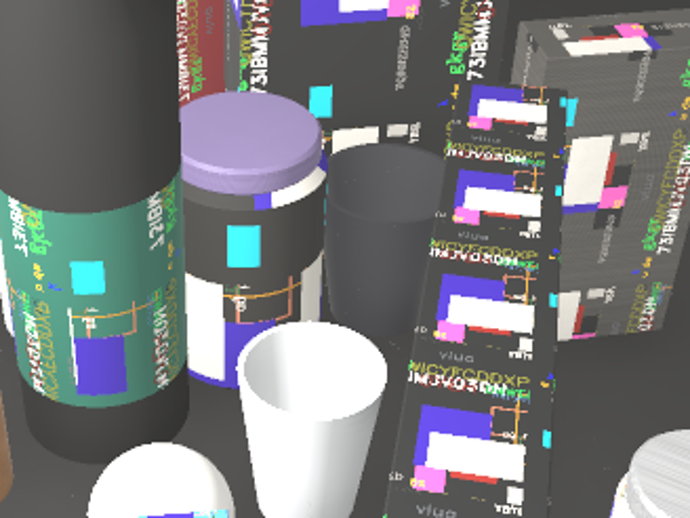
The camera sees the bottle at (85, 152) at a depth of 22 inches.
Of the jar at (249, 224) and point (670, 382), the one sitting further away is point (670, 382).
From where the picture was taken, point (327, 409) is about 25 inches away.
Of point (301, 171) and point (34, 127), nearest the camera position is point (34, 127).
Point (200, 66) is at a depth of 31 inches.
Relative to the camera, point (266, 192) sits at a depth of 25 inches.
The camera is separated from point (463, 445) by 17 inches.
